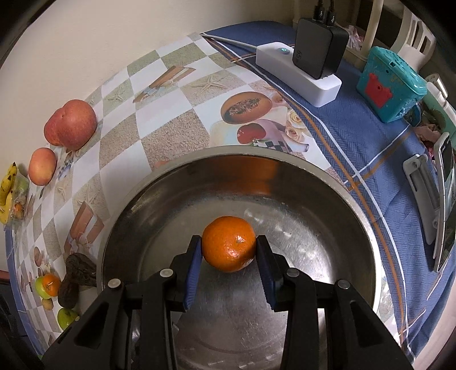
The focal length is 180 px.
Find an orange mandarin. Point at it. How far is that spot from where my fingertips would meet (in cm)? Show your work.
Where the fingertips would meet: at (228, 243), depth: about 12.9 cm
Orange mandarin: at (229, 246), depth: about 10.4 cm
Ahead = object depth - fingertip depth = 10.4 - 12.9 = -2.5 cm
Right of the fingertips: about 0.1 cm
Down from the fingertips: about -0.5 cm
Total distance = sqrt(ahead^2 + right^2 + down^2) = sqrt((-2.5)^2 + 0.1^2 + (-0.5)^2) = 2.6 cm
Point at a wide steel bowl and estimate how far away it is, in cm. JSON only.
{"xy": [354, 206], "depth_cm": 9.8}
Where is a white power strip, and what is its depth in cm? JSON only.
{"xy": [301, 82], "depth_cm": 15.0}
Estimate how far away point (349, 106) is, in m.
0.15
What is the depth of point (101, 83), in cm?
23.8
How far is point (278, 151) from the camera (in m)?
0.12
